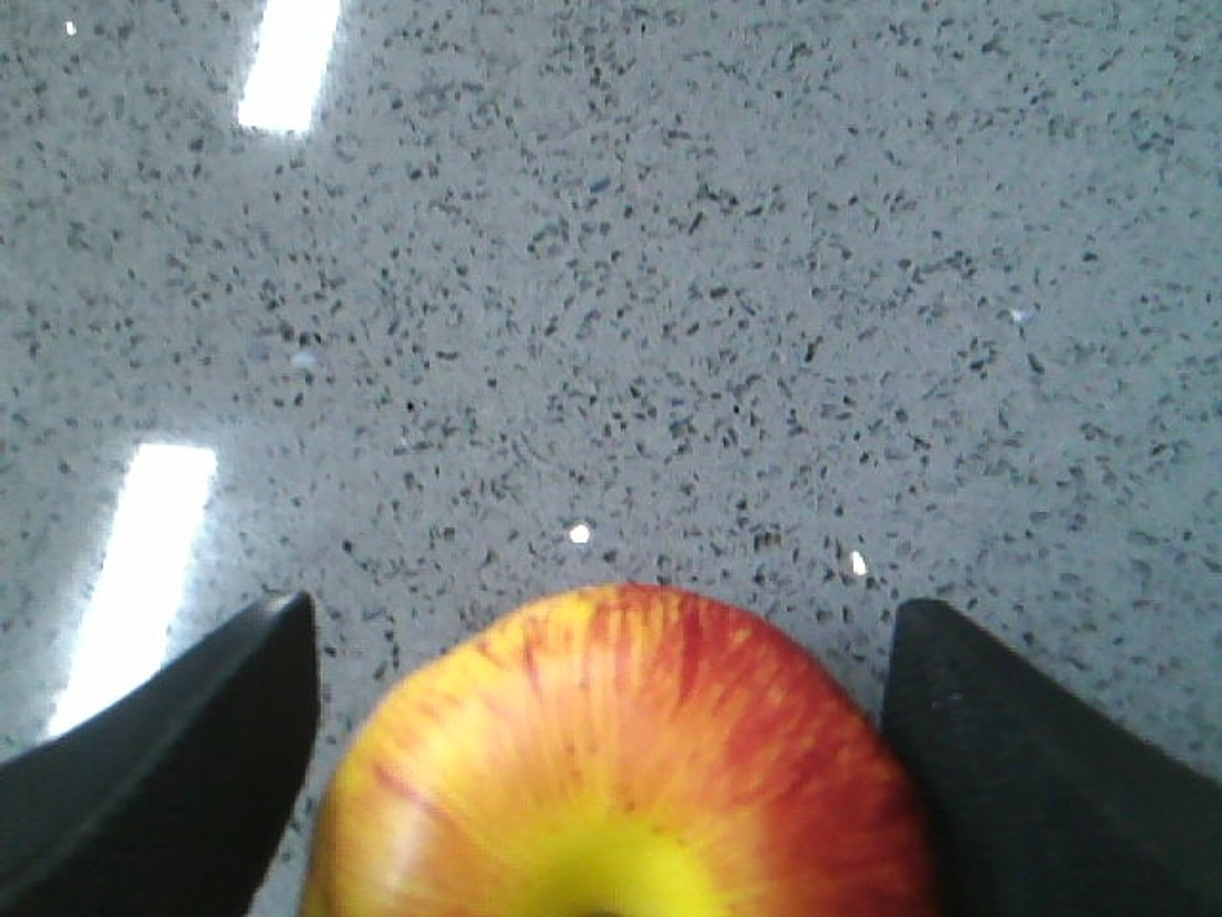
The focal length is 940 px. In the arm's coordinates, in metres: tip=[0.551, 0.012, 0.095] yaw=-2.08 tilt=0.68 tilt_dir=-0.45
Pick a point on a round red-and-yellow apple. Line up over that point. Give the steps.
Round red-and-yellow apple: pixel (625, 753)
Where the gripper would land: (609, 664)
Gap right in the image: about 0.002 m
Gap up in the image: about -0.010 m
Image right, in the arm's axes = (cos(yaw), sin(yaw)) = (cos(-2.08), sin(-2.08)) = (-0.487, -0.873)
Image up, in the arm's axes = (-sin(yaw), cos(yaw)) = (0.873, -0.487)
Move = gap right * image right + gap up * image up = 0.002 * (-0.487, -0.873) + (-0.010) * (0.873, -0.487) = (-0.010, 0.003) m
Target = tip + move = (0.551, 0.012) + (-0.010, 0.003) = (0.541, 0.015) m
Length of the move = sqrt((-0.010)^2 + 0.003^2) = 0.010 m
Lined up before the move (within 0.02 m)? 0.010 < 0.02, so yes
